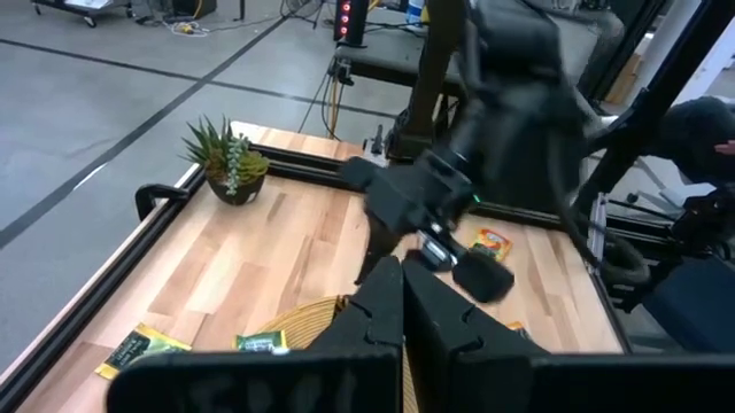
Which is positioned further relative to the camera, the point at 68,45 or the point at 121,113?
the point at 68,45

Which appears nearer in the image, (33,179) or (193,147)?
(193,147)

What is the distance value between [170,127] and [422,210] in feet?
8.36

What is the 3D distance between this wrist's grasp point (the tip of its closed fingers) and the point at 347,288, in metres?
0.46

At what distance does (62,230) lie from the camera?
1641 mm

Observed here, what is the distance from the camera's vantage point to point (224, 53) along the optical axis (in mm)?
3453

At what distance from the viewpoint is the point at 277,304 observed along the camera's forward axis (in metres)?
0.52

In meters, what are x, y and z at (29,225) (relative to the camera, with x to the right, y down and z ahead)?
(-1.520, 0.069, 1.638)

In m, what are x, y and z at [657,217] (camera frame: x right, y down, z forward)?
(0.629, 0.016, 0.807)

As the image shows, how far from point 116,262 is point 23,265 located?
1.44 metres

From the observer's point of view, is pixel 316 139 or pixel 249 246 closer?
pixel 249 246

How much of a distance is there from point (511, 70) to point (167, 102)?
289.5 cm

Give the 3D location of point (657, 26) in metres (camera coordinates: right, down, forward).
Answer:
(2.586, -1.652, 3.318)

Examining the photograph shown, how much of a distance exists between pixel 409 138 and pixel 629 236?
49.8 cm

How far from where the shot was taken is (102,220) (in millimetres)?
1716

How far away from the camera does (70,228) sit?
1.65m

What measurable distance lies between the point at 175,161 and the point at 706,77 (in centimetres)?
431.8

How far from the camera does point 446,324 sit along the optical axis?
6.8 cm

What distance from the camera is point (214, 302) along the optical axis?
50.5cm

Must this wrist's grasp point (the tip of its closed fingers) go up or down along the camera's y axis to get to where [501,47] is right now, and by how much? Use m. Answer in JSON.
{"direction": "up", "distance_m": 0.140}

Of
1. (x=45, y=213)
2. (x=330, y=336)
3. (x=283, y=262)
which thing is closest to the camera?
(x=330, y=336)

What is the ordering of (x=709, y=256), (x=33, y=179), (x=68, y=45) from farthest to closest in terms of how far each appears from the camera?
1. (x=68, y=45)
2. (x=33, y=179)
3. (x=709, y=256)

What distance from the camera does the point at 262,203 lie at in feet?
2.21

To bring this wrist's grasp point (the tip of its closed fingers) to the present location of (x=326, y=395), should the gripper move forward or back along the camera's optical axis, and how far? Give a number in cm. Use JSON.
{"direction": "back", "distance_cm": 7.3}

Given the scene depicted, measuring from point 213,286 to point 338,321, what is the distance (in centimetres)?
51.1

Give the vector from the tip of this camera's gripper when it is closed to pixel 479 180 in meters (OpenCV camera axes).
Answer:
(0.077, -0.043, 0.189)

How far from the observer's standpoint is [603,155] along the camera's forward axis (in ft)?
2.22
